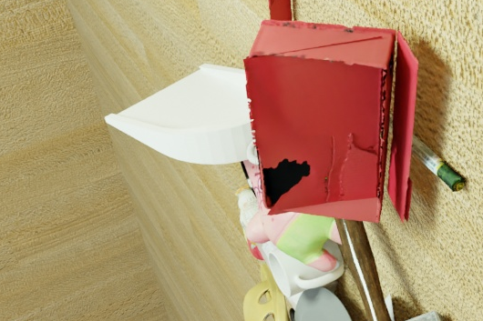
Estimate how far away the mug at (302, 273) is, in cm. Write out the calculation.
Edge pixels: (273, 277), (338, 244)
Real span ≈ 10.7 cm
Span in pixels = sqrt((338 - 273)^2 + (277 - 244)^2) = 73 px
Focal length ≈ 840 px
Distance = focal length * real span / span in pixels = 840 * 10.7 / 73 = 123.1 cm
